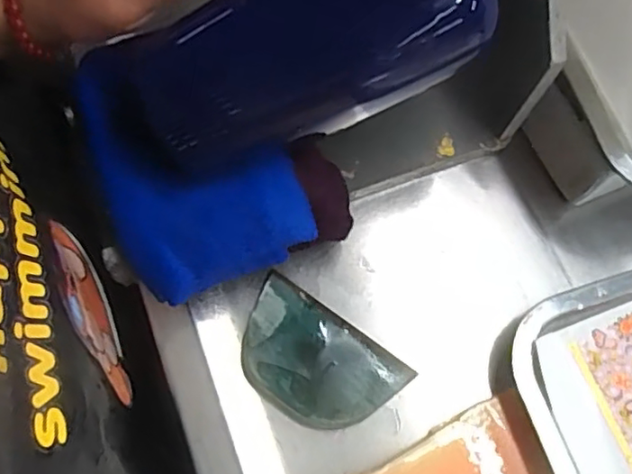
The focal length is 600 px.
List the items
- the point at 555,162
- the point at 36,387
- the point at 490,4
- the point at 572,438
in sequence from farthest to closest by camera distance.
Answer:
the point at 555,162 > the point at 572,438 > the point at 490,4 > the point at 36,387

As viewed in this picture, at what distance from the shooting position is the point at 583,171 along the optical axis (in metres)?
0.34

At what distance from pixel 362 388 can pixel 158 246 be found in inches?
5.23

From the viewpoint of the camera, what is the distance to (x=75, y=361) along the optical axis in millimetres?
276

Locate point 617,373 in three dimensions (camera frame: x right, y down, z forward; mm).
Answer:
(166, 75, 334)

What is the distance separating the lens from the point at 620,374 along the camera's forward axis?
33.4cm

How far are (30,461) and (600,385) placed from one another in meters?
0.28

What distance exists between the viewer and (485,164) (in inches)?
15.23

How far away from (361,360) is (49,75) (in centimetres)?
38.6

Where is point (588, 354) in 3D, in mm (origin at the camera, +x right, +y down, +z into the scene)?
(151, 65, 335)

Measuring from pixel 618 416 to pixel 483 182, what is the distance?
0.506 feet

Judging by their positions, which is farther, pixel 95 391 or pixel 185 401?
pixel 185 401

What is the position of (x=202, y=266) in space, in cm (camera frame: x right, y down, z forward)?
(-5.8, 1.5, 30.6)

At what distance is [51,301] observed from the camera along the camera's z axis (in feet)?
0.89

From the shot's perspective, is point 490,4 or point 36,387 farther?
point 490,4

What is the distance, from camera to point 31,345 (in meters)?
0.25

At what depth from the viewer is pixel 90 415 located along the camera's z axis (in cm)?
27.6

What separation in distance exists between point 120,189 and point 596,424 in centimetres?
28.0

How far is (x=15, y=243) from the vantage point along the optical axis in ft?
0.84

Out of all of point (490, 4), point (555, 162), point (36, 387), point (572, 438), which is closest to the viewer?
point (36, 387)

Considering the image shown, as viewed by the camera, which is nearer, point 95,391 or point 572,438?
point 95,391

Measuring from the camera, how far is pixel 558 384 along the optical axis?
0.32m

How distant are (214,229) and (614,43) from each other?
228mm
